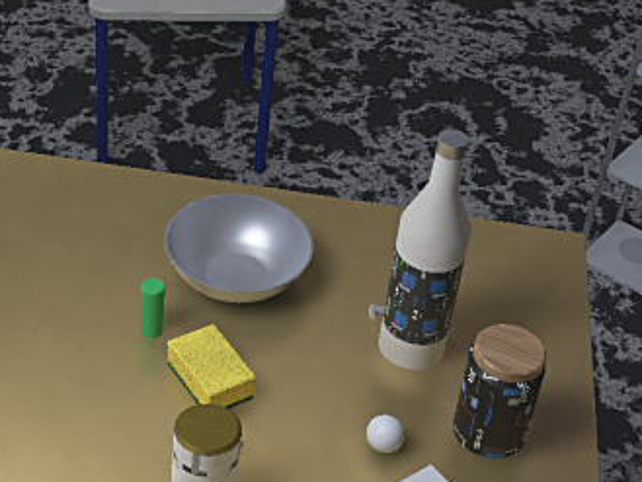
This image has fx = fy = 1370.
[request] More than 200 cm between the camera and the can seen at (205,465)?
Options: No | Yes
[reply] No
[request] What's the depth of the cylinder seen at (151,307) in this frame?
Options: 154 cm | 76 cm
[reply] 154 cm
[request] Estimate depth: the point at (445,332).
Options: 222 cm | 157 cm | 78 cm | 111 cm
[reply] 157 cm
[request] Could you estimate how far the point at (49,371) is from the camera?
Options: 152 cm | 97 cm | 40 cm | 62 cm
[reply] 152 cm
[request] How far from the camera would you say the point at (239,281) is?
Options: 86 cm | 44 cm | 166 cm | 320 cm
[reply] 166 cm
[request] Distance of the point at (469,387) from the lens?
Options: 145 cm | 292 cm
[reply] 145 cm
